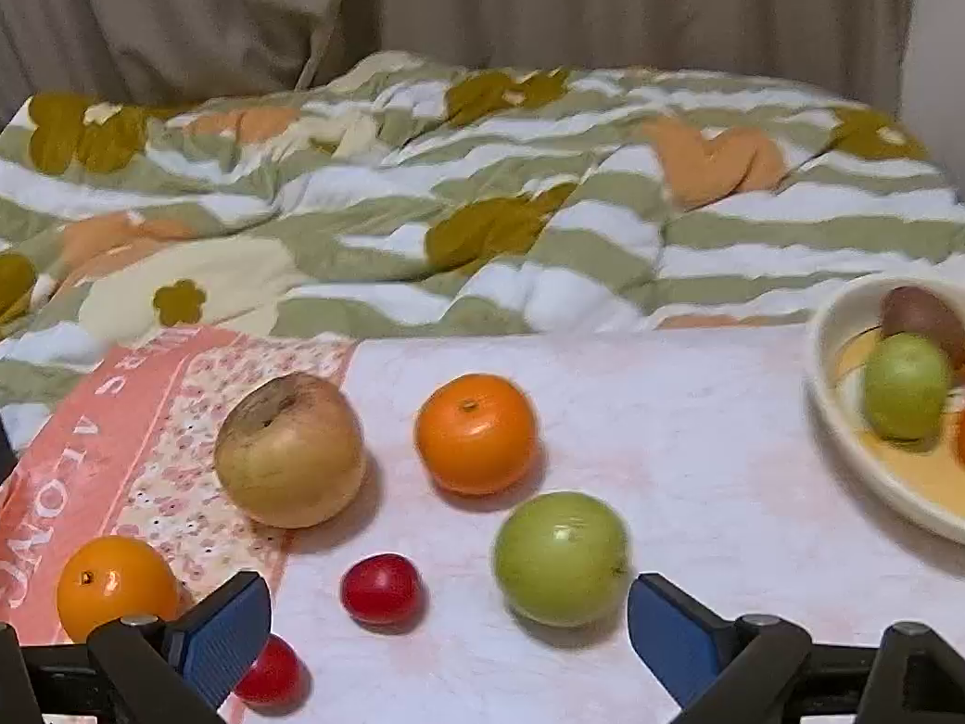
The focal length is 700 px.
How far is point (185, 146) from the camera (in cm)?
98.4
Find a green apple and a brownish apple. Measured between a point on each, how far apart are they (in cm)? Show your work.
Green apple: pixel (562, 558), depth ≈ 25.0 cm
Brownish apple: pixel (290, 450), depth ≈ 29.1 cm
Difference across the image ≈ 11.5 cm
Depth difference = 29.1 − 25.0 = 4.1 cm
Distance = √(difference across the image² + depth difference²) = √(11.5² + 4.1²) = 12.2 cm
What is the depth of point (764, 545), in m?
0.286
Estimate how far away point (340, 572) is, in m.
0.310
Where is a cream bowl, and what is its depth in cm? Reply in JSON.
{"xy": [889, 489], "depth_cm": 25.9}
